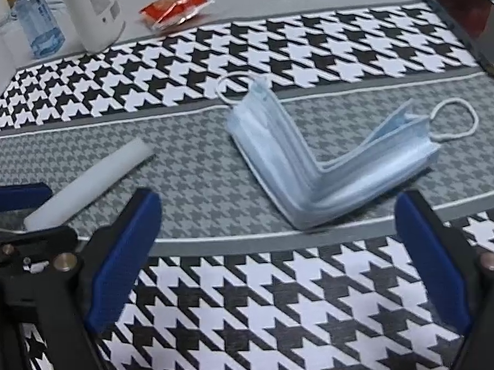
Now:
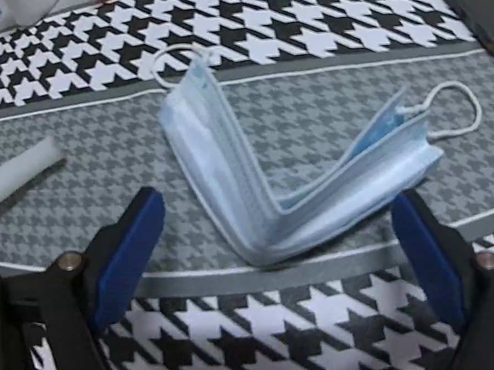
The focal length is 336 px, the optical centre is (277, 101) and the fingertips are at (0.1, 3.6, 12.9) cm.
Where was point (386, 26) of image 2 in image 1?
[403, 57]
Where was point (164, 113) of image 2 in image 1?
[231, 121]
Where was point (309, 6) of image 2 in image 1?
[341, 42]
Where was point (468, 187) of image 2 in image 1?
[465, 176]
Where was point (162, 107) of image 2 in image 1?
[228, 118]
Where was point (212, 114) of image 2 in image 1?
[272, 118]
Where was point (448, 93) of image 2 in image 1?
[451, 107]
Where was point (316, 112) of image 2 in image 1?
[346, 122]
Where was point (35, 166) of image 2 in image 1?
[132, 160]
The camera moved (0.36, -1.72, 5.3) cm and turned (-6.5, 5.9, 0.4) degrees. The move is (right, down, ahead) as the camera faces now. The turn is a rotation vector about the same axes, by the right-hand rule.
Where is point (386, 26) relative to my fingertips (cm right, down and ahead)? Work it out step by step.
Match in image 1: (403, 57)
Lens distortion: too large to triangulate
Estimated depth: about 21.7 cm
Right of the camera: about 7.4 cm
Down from the camera: about -5.2 cm
Offset = (right, down, depth) - fingertips = (7.4, -5.2, 21.7) - (0.1, 3.6, 12.9) = (7.3, -8.8, 8.8) cm
Between the fingers? no
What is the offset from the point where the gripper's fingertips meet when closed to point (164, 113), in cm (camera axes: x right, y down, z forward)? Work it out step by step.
Match in image 1: (231, 121)
Lens distortion: too large to triangulate
Estimated depth: about 15.6 cm
Right of the camera: about -5.5 cm
Down from the camera: about 0.5 cm
Offset = (right, down, depth) - fingertips = (-5.5, 0.5, 15.6) - (0.1, 3.6, 12.9) = (-5.6, -3.1, 2.7) cm
Between the fingers? no
